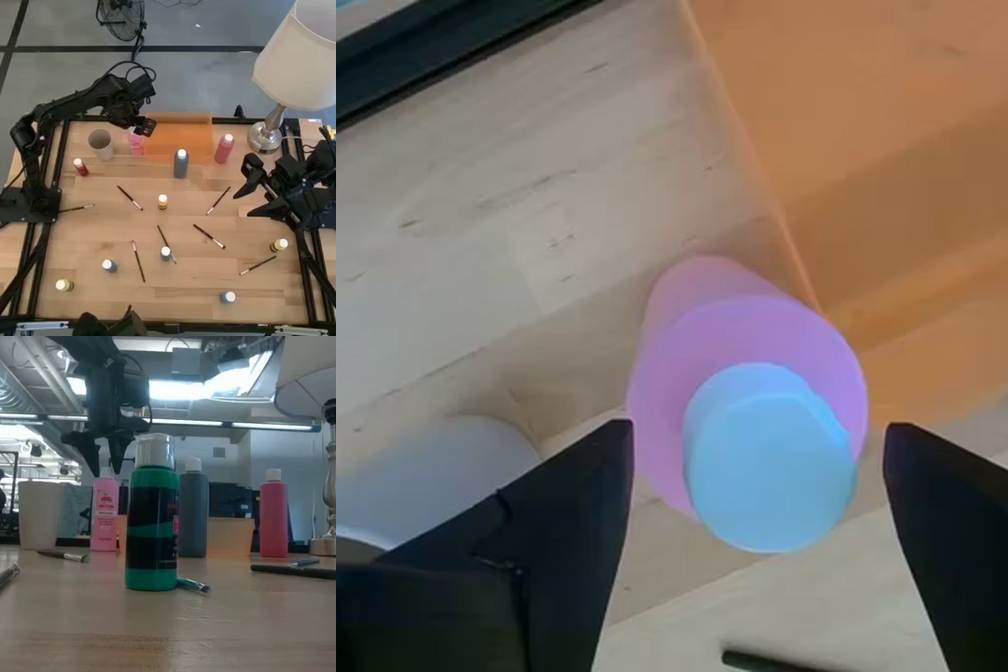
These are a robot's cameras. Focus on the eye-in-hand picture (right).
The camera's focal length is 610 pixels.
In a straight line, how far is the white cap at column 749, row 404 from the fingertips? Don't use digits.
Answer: two centimetres
